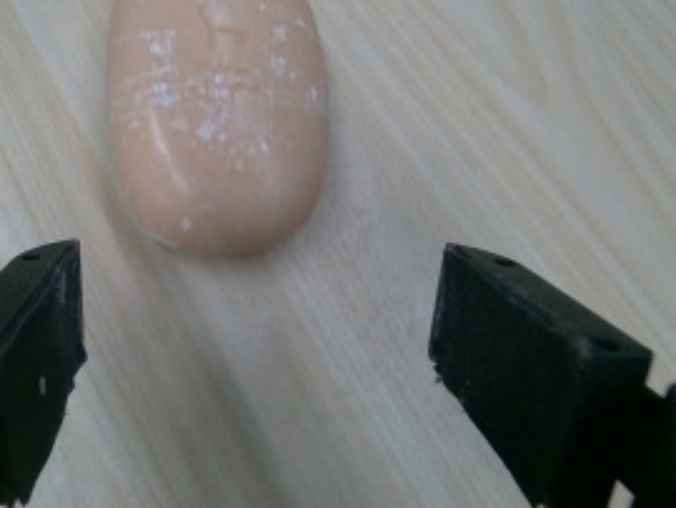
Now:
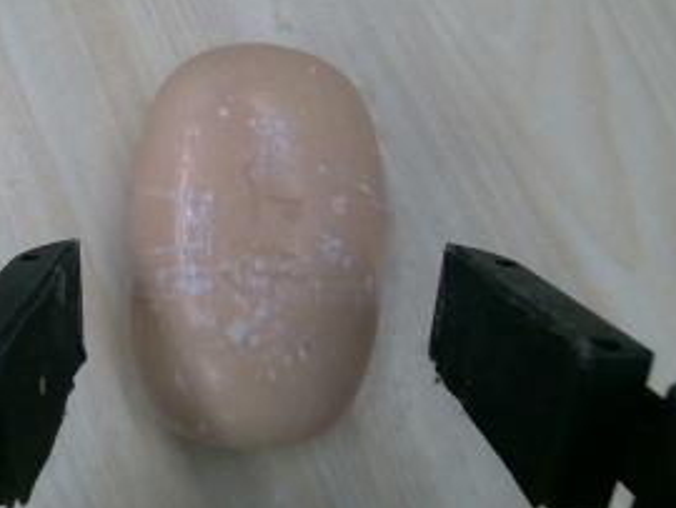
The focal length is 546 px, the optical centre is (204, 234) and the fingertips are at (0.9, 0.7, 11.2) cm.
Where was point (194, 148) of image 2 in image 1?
[156, 0]
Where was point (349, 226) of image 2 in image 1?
[290, 49]
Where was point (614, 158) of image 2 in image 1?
[514, 21]
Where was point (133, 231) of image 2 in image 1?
[112, 71]
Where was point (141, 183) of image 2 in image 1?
[116, 36]
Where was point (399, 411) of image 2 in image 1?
[363, 233]
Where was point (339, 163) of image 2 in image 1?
[276, 3]
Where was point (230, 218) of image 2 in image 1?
[191, 46]
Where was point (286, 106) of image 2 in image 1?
out of view
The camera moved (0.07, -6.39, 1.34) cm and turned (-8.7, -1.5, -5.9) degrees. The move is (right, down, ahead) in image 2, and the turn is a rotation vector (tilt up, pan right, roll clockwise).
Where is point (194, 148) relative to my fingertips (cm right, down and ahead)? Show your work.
Same point in image 1: (156, 0)
Lens distortion: small
Without the rotation = (156, 0) rotated by (8.7, 1.5, 5.9) degrees = (198, -109)
Shift in y = -109 - 148 = -257 px
Pixels from centre = -109 - 234 = -343 px
Depth = (focal length * move down - pixels from centre * move ahead) / shift = (546 * (-6.39) - (-343) * 1.34) / (-257) = (-3488.94 - (-459.62)) / (-257) = -3029.32 / (-257) = 11.8 cm
Right of the camera = (x - centre x) * depth / focal length = (194 - 204) * 11.8 / 546 = -0.2 cm
Down from the camera = (y - centre y) * depth / focal length = (148 - 234) * 11.8 / 546 = -1.9 cm
From the fingertips = (right, down, depth) - fingertips = (-0.2, -1.9, 11.8) - (0.9, 0.7, 11.2) = (-1.1, -2.6, 0.6) cm
Is that point where the fingertips would close? no
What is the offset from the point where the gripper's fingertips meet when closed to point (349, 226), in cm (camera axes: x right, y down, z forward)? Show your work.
Same point in image 1: (290, 49)
Lens distortion: small
Without the rotation = (290, 49) rotated by (8.7, 1.5, 5.9) degrees = (335, -39)
Shift in y = -39 - 226 = -265 px
Pixels from centre = -39 - 234 = -273 px
Depth = (focal length * move down - pixels from centre * move ahead) / shift = (546 * (-6.39) - (-273) * 1.34) / (-265) = (-3488.94 - (-365.82)) / (-265) = -3123.12 / (-265) = 11.8 cm
Right of the camera = (x - centre x) * depth / focal length = (349 - 204) * 11.8 / 546 = 3.1 cm
Down from the camera = (y - centre y) * depth / focal length = (226 - 234) * 11.8 / 546 = -0.2 cm
From the fingertips = (right, down, depth) - fingertips = (3.1, -0.2, 11.8) - (0.9, 0.7, 11.2) = (2.2, -0.9, 0.6) cm
Is that point where the fingertips would close? maybe
